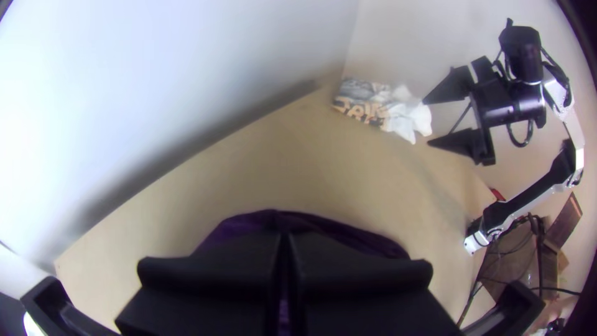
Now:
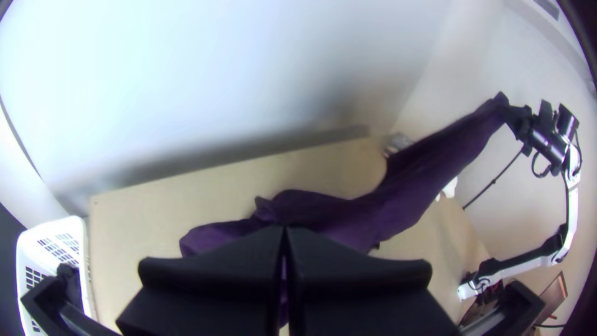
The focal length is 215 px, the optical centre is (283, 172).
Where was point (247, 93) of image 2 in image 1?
[157, 91]
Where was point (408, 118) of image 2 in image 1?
[356, 59]
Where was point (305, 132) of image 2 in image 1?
[242, 108]
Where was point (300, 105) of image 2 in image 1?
[223, 82]
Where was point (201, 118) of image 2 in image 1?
[121, 137]
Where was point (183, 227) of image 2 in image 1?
[129, 266]
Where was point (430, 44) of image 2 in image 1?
out of view
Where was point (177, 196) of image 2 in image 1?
[115, 233]
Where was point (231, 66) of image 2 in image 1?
[127, 72]
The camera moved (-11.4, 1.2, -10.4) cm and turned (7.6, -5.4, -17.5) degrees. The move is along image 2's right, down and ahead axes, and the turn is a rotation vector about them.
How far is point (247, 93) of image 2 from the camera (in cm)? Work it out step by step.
In image 1: (157, 91)
Lens distortion: too large to triangulate
Depth by eye ≈ 65.3 cm
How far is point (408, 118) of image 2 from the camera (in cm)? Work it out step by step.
In image 1: (356, 59)
Lens distortion: too large to triangulate
Depth by eye ≈ 111.9 cm
